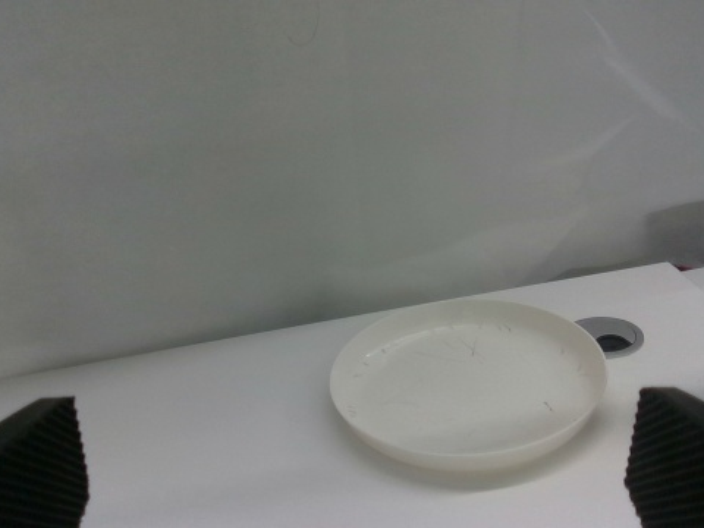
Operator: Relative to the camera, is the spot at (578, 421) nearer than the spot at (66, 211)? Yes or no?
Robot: Yes
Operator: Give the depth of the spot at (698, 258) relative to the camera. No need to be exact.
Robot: ~0.66 meters
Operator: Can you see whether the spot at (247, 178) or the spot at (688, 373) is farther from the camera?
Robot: The spot at (247, 178)
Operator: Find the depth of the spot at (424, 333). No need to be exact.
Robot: ~0.53 meters
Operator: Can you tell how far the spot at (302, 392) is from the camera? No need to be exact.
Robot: ~0.49 meters
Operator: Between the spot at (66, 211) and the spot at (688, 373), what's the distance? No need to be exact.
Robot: ~0.47 meters
